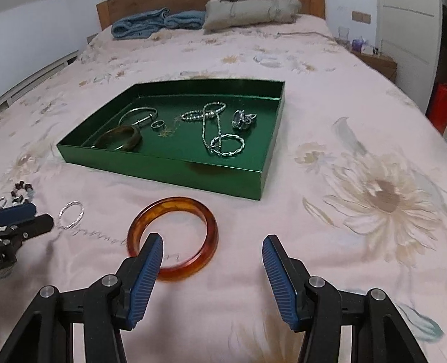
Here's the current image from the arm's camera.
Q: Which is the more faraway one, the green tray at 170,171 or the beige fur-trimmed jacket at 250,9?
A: The beige fur-trimmed jacket, by depth.
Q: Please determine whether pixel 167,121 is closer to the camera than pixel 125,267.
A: no
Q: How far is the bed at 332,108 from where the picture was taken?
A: Around 11.8 inches.
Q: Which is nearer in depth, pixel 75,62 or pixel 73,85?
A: It looks like pixel 73,85 is nearer.
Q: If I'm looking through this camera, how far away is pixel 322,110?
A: Its depth is about 11.6 inches.
